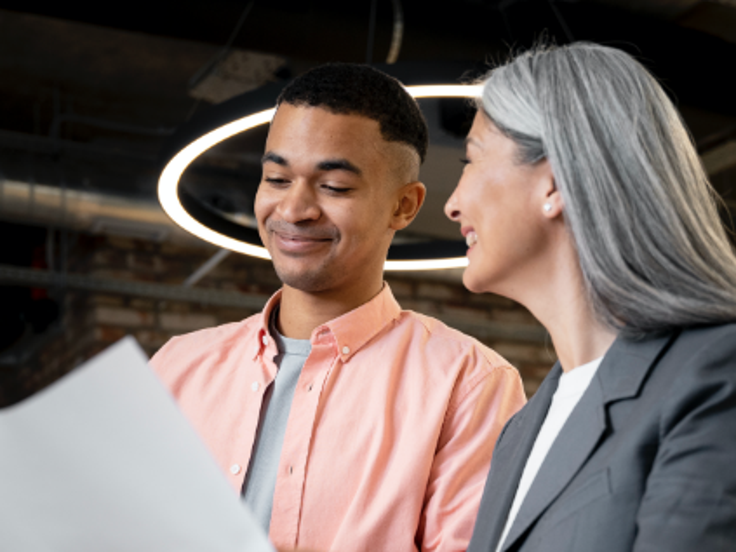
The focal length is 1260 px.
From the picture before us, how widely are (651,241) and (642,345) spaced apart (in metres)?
0.10

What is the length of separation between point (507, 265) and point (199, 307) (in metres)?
5.30

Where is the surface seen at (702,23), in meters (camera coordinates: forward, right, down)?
(5.30, 1.39, -1.05)

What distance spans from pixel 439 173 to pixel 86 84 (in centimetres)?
321

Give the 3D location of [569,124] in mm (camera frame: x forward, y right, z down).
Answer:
(1294, 206, -155)

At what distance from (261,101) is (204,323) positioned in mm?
3957

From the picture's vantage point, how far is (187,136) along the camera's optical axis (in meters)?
2.95

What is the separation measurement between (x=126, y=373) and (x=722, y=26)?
5.02 m

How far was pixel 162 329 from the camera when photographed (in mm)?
6433

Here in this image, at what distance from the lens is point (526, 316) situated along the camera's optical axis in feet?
23.8

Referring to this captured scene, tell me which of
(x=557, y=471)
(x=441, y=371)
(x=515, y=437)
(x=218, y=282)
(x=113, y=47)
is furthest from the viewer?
(x=218, y=282)

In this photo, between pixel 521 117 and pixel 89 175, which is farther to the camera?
pixel 89 175

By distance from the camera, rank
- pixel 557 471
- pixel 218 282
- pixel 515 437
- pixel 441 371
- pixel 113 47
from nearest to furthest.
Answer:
1. pixel 557 471
2. pixel 515 437
3. pixel 441 371
4. pixel 113 47
5. pixel 218 282

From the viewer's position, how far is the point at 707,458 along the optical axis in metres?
1.04

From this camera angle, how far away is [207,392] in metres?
1.83

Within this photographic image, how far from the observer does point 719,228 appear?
128 centimetres

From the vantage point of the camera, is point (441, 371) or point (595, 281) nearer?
point (595, 281)

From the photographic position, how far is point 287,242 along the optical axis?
5.85 ft

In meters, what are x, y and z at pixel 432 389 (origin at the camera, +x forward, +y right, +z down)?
(1.71, 0.09, 0.15)

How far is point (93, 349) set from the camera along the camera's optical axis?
6.34 meters

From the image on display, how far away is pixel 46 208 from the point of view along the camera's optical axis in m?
5.46

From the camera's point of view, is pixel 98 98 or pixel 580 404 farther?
pixel 98 98

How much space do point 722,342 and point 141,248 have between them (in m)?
5.62
